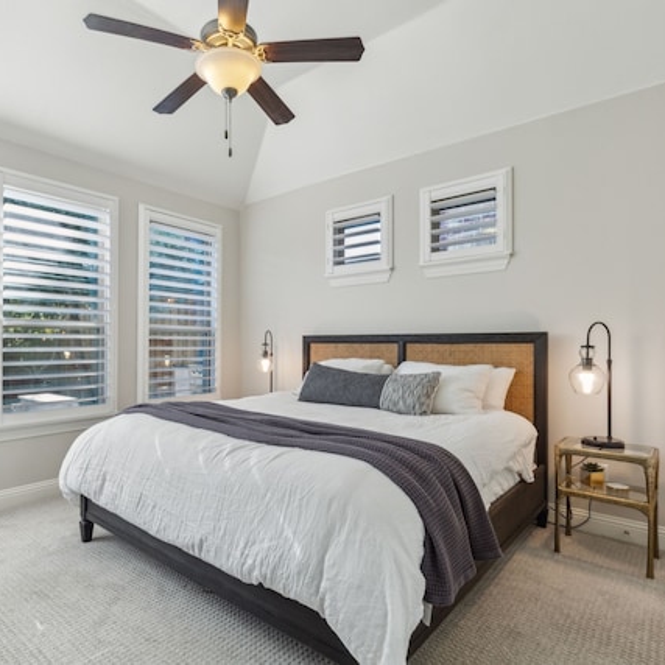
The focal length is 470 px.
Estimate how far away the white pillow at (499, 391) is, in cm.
318.9
